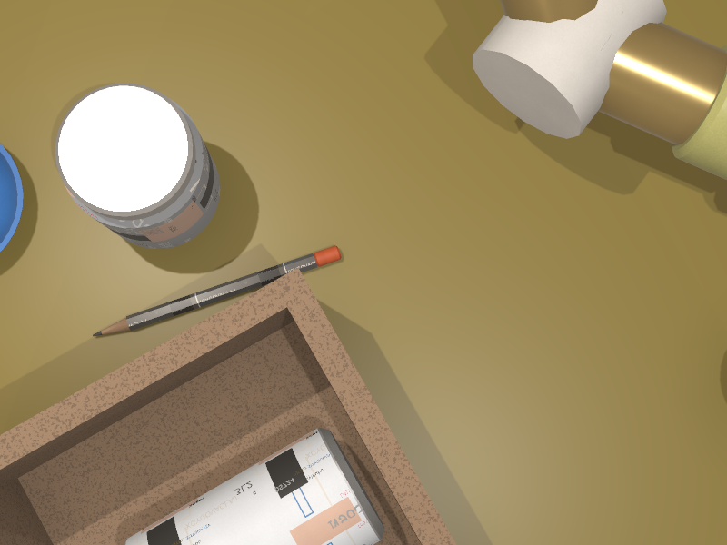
| the pencil at (x=223, y=291) distance from viewpoint | 0.535 m |
| point (x=357, y=405) distance from viewpoint | 0.421 m |
| the jar at (x=137, y=165) distance from viewpoint | 0.443 m |
| point (x=163, y=213) distance from viewpoint | 0.459 m |
| point (x=74, y=436) distance from viewpoint | 0.461 m |
| point (x=314, y=514) distance from viewpoint | 0.465 m |
| straight-line distance the pencil at (x=223, y=291) to the jar at (x=137, y=165) | 0.113 m |
